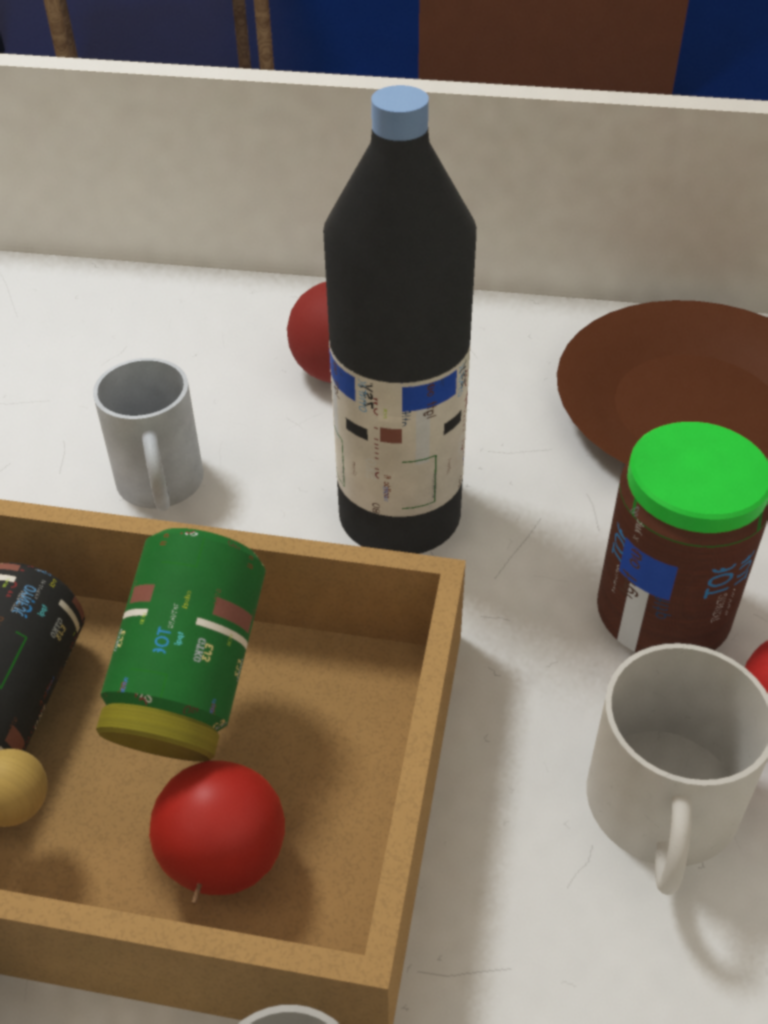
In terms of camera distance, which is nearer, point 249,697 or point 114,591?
point 249,697

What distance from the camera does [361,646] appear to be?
735mm

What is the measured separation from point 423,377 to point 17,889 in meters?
0.367

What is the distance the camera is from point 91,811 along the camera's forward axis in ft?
2.150

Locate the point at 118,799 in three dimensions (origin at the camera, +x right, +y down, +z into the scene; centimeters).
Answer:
(-15.3, 16.6, 66.0)

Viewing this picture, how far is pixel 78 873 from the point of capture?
2.064ft

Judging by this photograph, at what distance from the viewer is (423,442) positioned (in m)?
0.718

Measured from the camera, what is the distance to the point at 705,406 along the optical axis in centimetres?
89.2

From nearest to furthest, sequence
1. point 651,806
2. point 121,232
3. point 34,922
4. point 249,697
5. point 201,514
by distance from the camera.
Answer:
point 34,922 < point 651,806 < point 249,697 < point 201,514 < point 121,232

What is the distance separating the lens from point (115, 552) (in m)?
0.725

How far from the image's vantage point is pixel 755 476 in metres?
0.652

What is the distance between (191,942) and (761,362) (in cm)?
64.1

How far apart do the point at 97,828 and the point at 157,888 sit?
5.3cm

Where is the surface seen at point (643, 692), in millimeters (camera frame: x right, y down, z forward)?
(149, 103, 656)

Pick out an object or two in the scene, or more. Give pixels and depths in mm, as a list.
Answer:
- bottle [400, 333]: 654 mm
- jar [683, 536]: 644 mm

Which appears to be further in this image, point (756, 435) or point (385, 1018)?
point (756, 435)

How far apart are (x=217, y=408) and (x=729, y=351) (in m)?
0.417

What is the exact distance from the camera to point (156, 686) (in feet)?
1.912
